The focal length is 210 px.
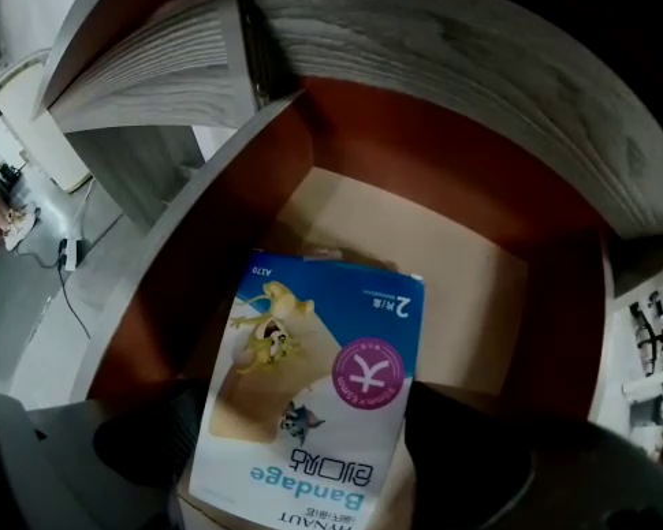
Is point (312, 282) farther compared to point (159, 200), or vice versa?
point (159, 200)

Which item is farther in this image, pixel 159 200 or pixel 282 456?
pixel 159 200

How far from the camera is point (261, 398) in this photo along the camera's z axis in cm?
8.0

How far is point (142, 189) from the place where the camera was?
0.486m

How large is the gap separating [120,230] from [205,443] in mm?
854

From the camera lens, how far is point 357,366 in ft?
0.254

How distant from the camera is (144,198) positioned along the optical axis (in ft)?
1.651

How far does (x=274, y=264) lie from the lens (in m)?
0.100

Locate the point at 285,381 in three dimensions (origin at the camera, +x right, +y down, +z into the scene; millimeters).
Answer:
(-18, 48, 74)

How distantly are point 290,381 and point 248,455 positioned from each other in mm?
39

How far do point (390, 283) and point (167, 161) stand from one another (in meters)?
0.807

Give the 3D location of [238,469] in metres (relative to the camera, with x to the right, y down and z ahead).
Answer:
(-0.037, 0.087, 0.057)

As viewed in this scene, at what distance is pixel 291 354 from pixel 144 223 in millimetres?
793

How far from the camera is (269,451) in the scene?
0.061 m

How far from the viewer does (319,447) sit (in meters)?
0.064

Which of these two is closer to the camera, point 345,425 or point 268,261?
point 345,425

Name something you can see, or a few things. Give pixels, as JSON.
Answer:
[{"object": "desk drawer", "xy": [457, 256]}]

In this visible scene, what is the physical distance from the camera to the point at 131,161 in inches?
16.32
